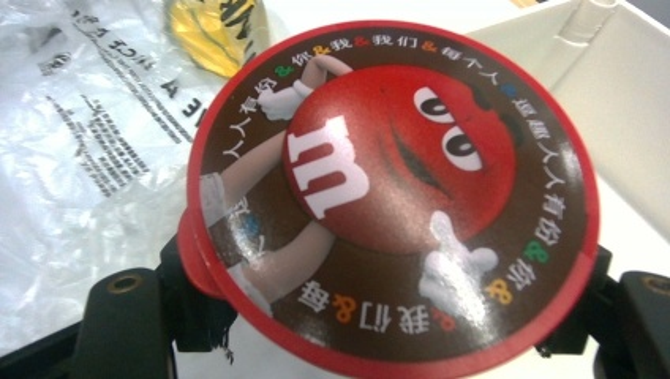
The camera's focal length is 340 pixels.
Measured from the camera, the farther of the surface at [37, 310] and the surface at [561, 62] is the surface at [561, 62].
Measured from the camera, the farther of the surface at [199, 270] and the surface at [82, 54] is the surface at [82, 54].
Measured from the camera, the farther of the surface at [105, 240] and the surface at [138, 35] is the surface at [138, 35].
The real-world distance between the surface at [501, 198] and the surface at [561, 62] is approximately 21.3 centimetres.
The z-distance from the camera to the surface at [501, 198] is 6.6 centimetres.
